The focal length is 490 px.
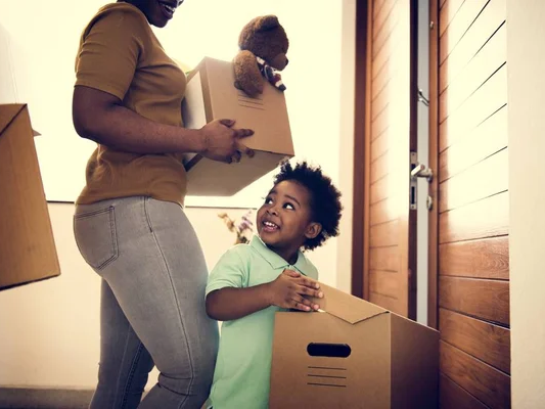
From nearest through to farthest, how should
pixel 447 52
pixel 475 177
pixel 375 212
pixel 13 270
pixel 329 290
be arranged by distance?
1. pixel 13 270
2. pixel 329 290
3. pixel 475 177
4. pixel 447 52
5. pixel 375 212

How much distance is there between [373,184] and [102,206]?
1596 millimetres

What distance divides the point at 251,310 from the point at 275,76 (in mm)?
580

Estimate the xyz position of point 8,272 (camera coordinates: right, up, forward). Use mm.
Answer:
(-367, -95, 684)

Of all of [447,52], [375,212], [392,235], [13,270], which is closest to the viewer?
[13,270]

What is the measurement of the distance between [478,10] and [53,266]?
1.19 meters

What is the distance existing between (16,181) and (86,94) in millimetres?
242

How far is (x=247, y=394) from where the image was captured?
110cm

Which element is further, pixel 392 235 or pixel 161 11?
pixel 392 235

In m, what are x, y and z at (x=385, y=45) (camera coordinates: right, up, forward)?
(0.51, 0.71, 2.16)

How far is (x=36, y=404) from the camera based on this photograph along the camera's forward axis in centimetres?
242

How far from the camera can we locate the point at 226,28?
268 cm

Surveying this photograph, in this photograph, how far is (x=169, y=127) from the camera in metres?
0.97

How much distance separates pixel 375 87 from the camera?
236cm

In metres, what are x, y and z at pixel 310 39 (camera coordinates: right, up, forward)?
(0.21, 0.93, 2.72)

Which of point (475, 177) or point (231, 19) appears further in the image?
point (231, 19)

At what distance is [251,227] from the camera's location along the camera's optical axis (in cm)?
253

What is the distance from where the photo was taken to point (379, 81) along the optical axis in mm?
2274

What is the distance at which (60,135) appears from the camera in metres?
2.55

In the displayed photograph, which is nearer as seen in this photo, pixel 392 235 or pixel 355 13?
pixel 392 235

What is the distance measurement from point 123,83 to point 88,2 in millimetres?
2025

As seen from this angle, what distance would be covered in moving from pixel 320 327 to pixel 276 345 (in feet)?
0.33

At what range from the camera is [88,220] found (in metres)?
0.98
